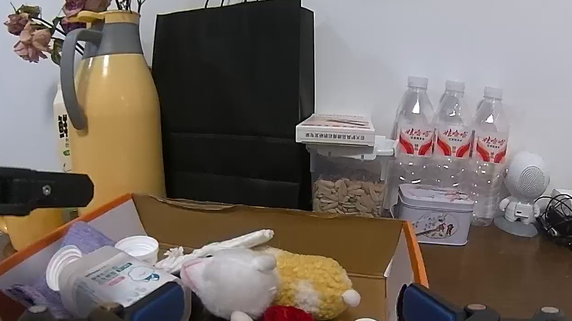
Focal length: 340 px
Question: If the camera moved only as far as the bottle @ (490, 120) is away, would it still fall short of the white plush toy?
Answer: no

Question: If the bottle @ (490, 120) were shoved sideways into the white plush toy, which side of the bottle @ (490, 120) would take the hit, right or left, as the camera sees it?
Answer: left

Question: The arm sets a ruler down so it separates the bottle @ (490, 120) from the white plush toy. Which side of the ruler is the bottle @ (490, 120) on in the image, left or right?
Answer: right

Question: If someone wrongly assumed the bottle @ (490, 120) and the white plush toy were equally far from the camera, would they underestimate or overestimate how big the bottle @ (490, 120) is compared with the white plush toy?
Answer: underestimate

Question: With y measured upward from the image's bottom edge, which of the white plush toy or the bottle @ (490, 120) comes first when sorting by y descending?
Answer: the bottle

